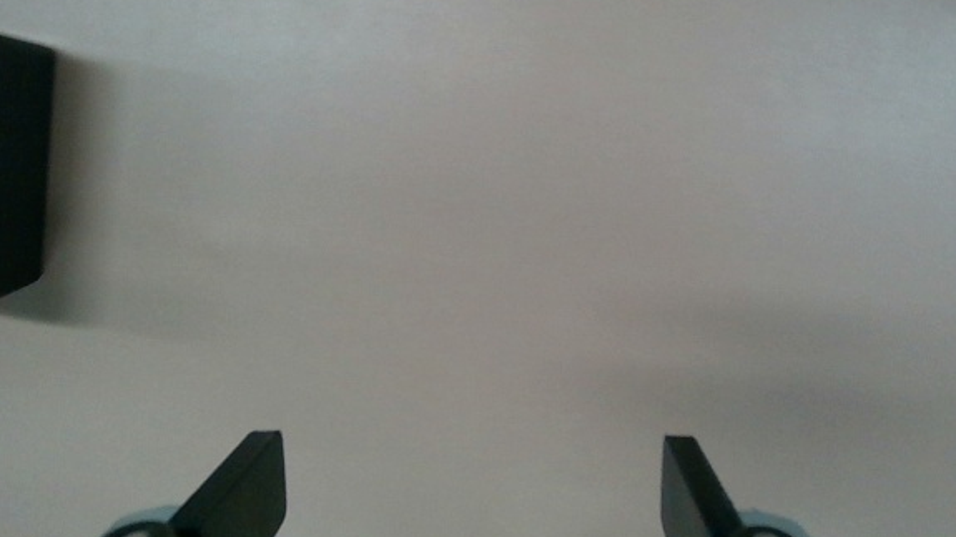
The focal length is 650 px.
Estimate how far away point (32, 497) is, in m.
0.64
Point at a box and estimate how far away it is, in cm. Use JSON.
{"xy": [17, 165], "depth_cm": 54.3}
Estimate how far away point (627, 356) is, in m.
0.60
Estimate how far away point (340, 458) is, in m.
0.62
